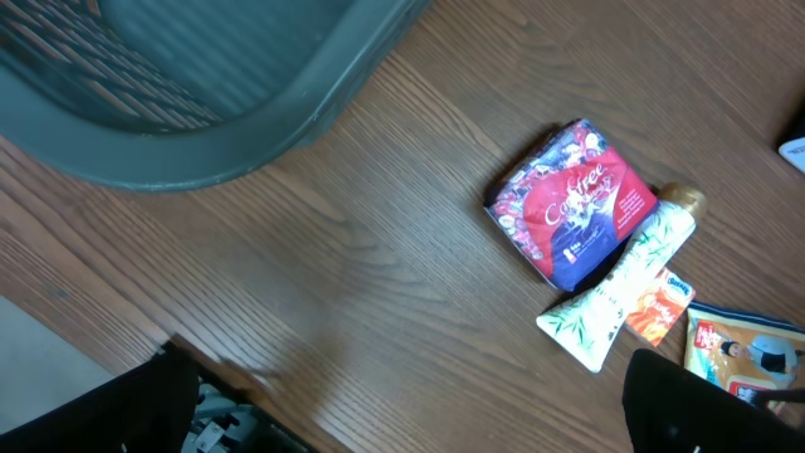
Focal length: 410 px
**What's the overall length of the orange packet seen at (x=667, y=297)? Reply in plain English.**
Estimated 7.4 cm.

